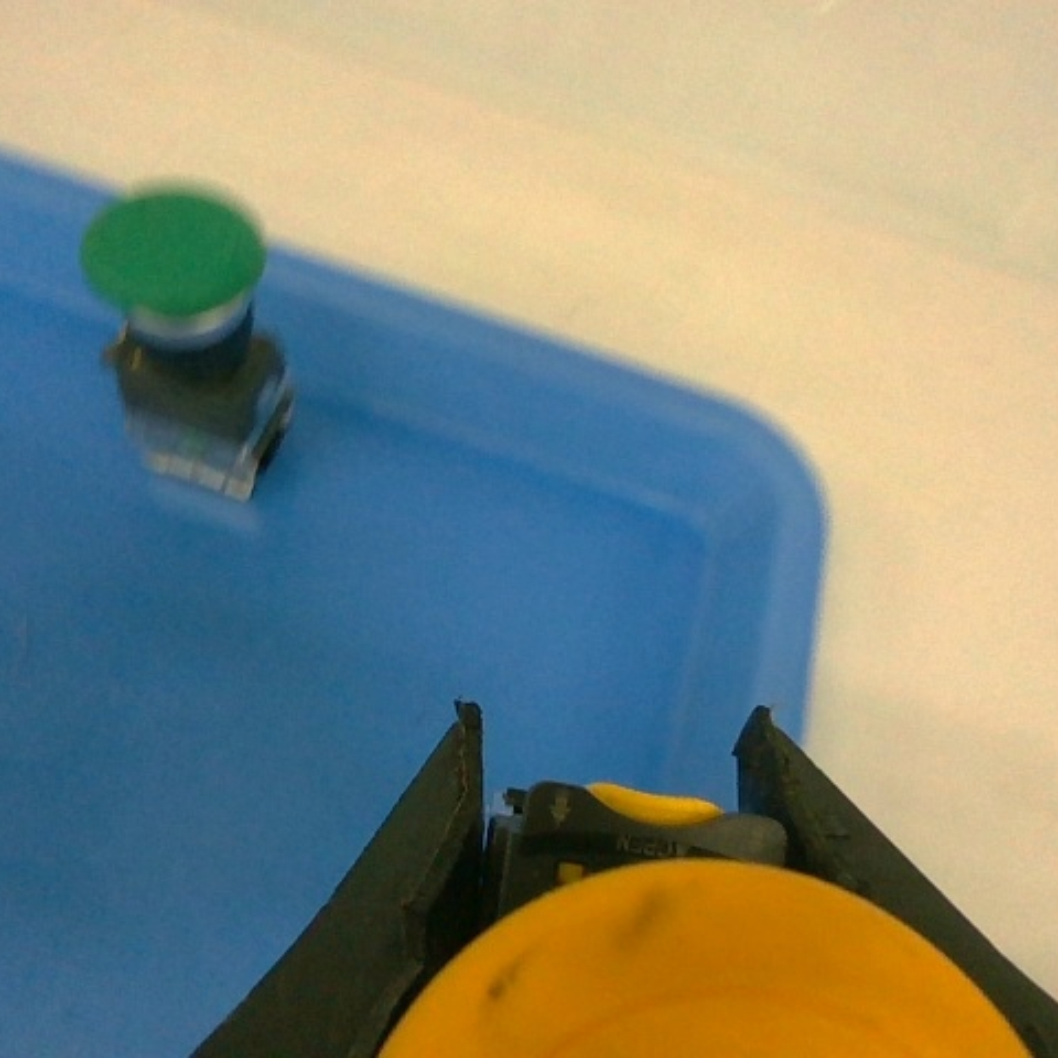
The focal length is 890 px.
[request] The green button at column 168, row 252 to the tray at column 124, row 706, how far (cm)?
[reply] 10.7cm
[request] Would you mind estimating how wide the green button is (cm)?
[reply] 3.7cm
